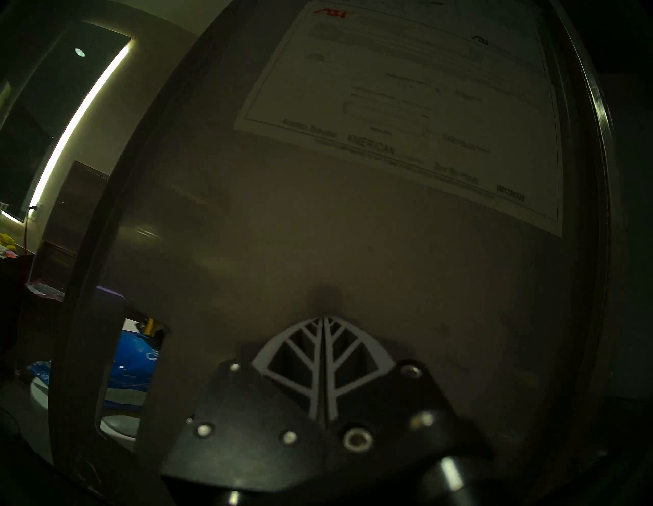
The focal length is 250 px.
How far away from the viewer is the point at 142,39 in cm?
146.2

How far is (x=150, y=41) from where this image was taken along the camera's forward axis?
1495mm

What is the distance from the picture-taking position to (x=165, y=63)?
5.136 feet

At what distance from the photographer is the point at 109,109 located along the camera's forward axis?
1.394 metres

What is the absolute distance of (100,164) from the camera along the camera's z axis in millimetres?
1372

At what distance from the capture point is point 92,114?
132.9cm

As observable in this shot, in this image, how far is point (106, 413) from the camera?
25.5 centimetres

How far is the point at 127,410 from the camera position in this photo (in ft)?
0.908
